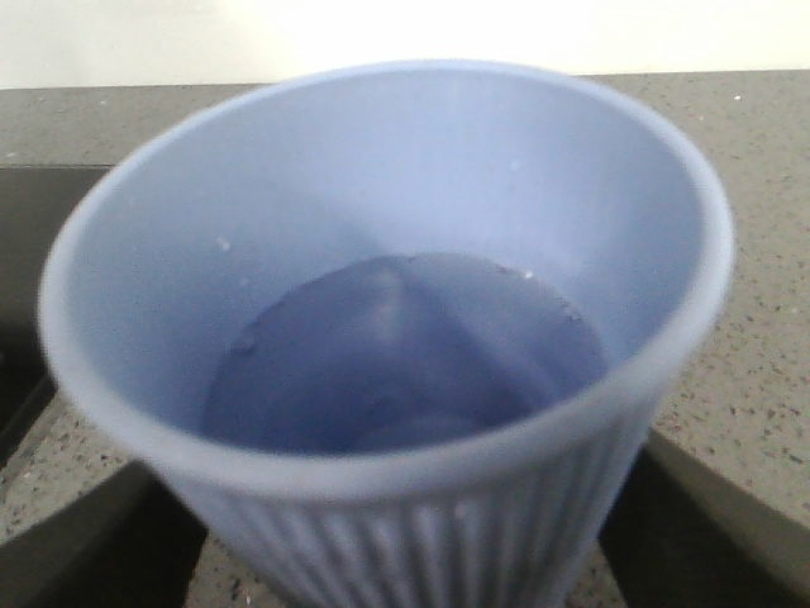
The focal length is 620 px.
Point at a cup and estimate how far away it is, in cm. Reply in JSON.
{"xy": [394, 329], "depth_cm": 13.1}
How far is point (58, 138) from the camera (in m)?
0.348
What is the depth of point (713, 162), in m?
0.271
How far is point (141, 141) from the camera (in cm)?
33.6
